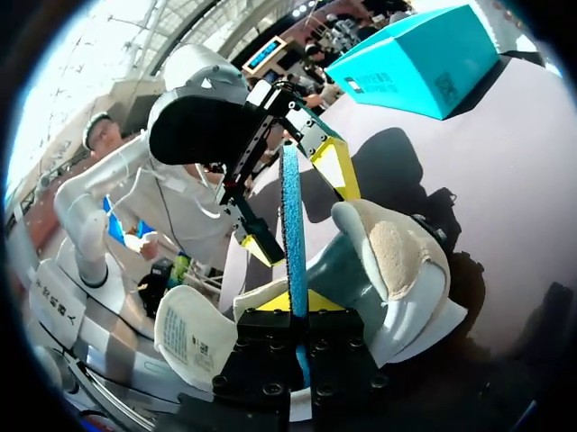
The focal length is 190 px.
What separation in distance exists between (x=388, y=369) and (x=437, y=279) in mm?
110

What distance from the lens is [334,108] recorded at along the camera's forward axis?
1.980 feet

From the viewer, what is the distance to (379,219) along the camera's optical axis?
0.076 meters

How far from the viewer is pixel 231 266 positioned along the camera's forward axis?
1.732 ft

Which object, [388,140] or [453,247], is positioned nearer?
[453,247]

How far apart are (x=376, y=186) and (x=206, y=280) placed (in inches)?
80.76

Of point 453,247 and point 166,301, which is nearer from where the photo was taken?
point 166,301

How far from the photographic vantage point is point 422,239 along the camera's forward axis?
0.237 feet

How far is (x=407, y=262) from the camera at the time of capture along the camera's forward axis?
0.215 ft

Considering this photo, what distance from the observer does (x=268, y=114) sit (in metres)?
0.121

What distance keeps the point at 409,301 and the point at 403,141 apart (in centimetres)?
26.6

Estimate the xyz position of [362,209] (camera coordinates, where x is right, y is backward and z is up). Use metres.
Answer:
(0.027, -0.079, 0.005)

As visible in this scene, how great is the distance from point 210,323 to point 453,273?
196 millimetres

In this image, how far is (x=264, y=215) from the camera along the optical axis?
0.531 meters

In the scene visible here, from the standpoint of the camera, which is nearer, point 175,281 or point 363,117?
point 363,117

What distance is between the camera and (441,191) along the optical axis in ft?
0.531

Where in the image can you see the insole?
(290, 225)

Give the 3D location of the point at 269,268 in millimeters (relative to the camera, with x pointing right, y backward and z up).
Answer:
(-62, -355, -91)
